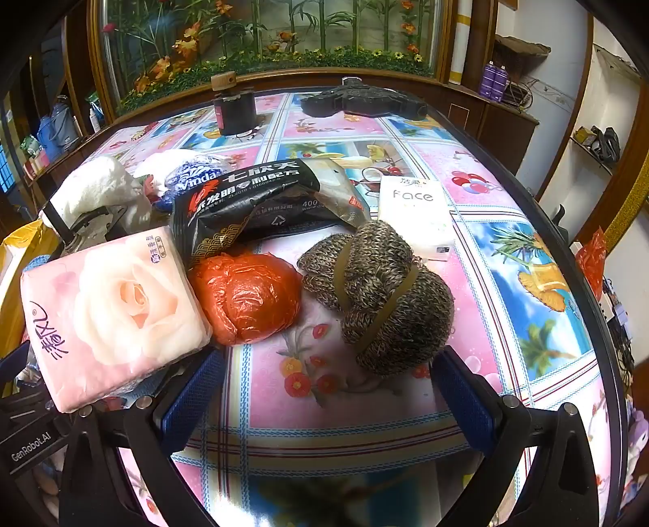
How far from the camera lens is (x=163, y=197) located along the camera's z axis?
158mm

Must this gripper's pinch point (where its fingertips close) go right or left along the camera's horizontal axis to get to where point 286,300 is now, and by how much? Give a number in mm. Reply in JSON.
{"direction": "left", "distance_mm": 20}

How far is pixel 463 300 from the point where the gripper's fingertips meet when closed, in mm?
80

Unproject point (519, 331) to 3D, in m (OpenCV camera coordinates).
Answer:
(0.114, 0.032, 0.121)

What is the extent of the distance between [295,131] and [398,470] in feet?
1.112

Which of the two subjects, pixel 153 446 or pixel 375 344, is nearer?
pixel 153 446

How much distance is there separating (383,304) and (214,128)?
383 millimetres

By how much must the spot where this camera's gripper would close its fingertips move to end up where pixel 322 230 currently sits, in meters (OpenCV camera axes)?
(-0.006, -0.067, 0.032)

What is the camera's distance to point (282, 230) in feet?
0.518

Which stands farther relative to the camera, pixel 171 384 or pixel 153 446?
pixel 171 384

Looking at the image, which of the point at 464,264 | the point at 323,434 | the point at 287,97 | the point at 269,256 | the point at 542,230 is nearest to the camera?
the point at 323,434

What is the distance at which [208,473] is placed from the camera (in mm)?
78

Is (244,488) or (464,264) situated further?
(464,264)

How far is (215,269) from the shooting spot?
0.106 m

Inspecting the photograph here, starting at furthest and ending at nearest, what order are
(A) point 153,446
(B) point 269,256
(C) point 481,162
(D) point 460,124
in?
(D) point 460,124 → (C) point 481,162 → (B) point 269,256 → (A) point 153,446

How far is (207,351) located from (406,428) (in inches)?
3.67

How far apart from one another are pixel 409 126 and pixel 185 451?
16.20 inches

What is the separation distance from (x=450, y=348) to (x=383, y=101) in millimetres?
354

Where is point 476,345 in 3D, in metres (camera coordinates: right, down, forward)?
(0.078, 0.036, 0.117)

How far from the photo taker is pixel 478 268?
149 mm

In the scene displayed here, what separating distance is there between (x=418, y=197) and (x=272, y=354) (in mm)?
129

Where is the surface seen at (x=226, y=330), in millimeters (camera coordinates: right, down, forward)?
(-44, 21, 99)

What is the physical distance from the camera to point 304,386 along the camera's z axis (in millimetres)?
107

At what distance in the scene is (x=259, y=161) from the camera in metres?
0.231

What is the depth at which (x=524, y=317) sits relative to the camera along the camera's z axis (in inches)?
4.96

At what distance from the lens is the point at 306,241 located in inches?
6.15

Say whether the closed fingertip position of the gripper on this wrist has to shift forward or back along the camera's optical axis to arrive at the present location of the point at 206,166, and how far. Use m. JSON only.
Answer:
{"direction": "forward", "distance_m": 0.042}
